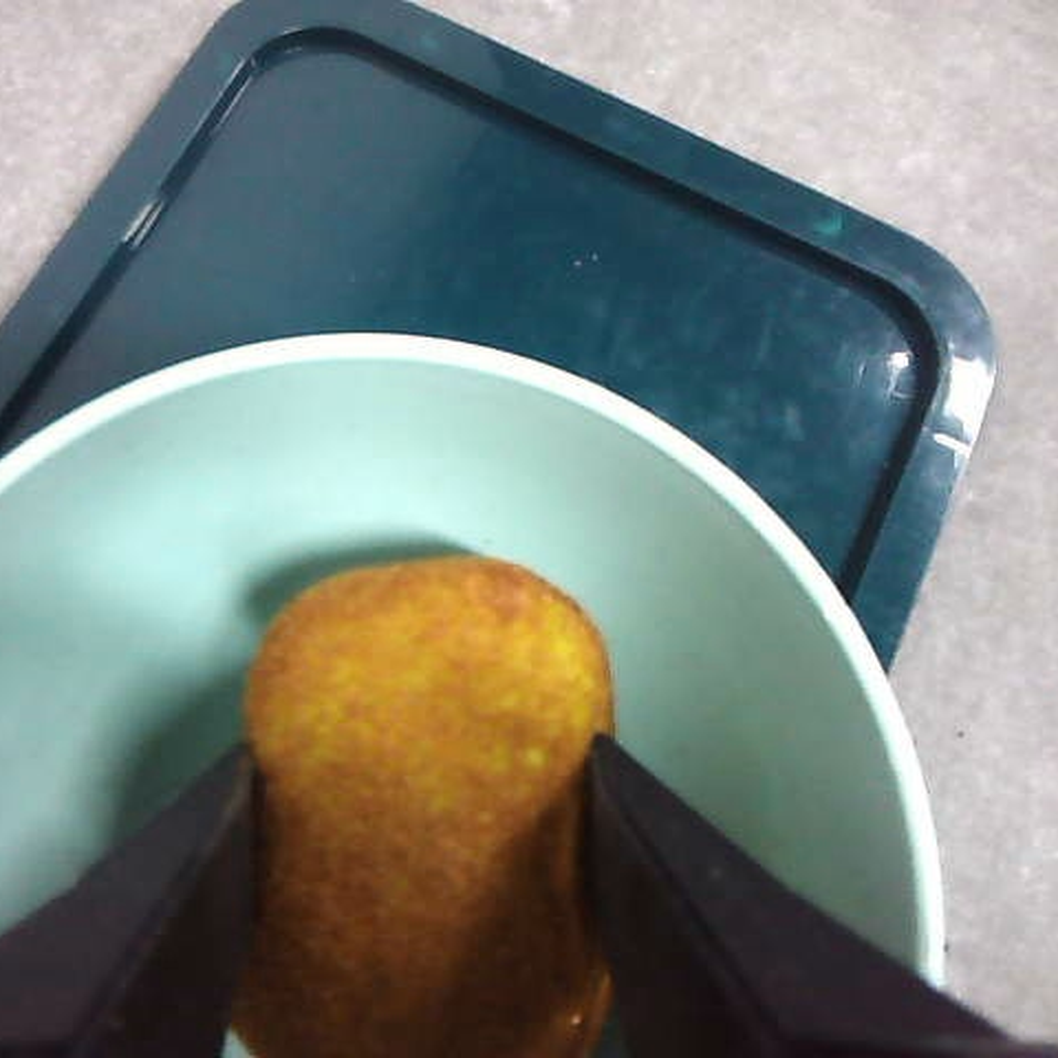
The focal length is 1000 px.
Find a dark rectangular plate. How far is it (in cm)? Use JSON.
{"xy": [351, 164], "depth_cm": 19.6}
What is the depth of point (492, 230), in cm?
19.4
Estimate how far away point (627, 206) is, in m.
0.20
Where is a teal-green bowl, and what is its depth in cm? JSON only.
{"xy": [34, 682], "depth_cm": 13.7}
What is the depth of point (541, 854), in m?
0.11
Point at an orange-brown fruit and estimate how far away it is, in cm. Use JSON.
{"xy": [430, 695], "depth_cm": 10.8}
